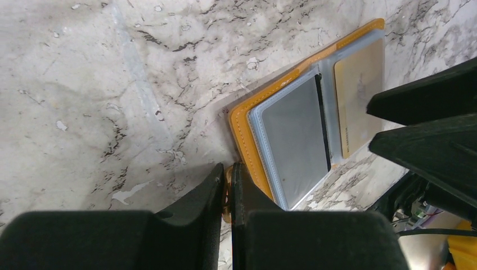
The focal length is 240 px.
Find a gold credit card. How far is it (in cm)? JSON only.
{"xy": [358, 68], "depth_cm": 18.4}
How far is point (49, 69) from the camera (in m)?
0.09
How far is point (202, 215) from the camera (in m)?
0.07
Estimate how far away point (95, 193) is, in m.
0.12
